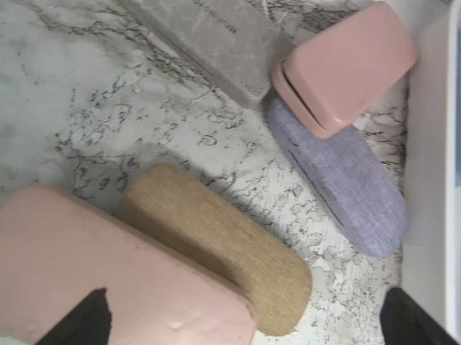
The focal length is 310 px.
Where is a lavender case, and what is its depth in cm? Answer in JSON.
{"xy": [340, 182], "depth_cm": 25.0}
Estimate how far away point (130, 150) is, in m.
0.252
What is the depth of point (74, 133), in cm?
24.4
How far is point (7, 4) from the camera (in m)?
0.248
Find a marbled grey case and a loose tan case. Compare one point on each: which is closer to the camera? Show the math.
Marbled grey case: at (194, 12), depth ≈ 25.0 cm
Loose tan case: at (218, 245), depth ≈ 22.0 cm
Depths: 22.0 < 25.0
Answer: loose tan case
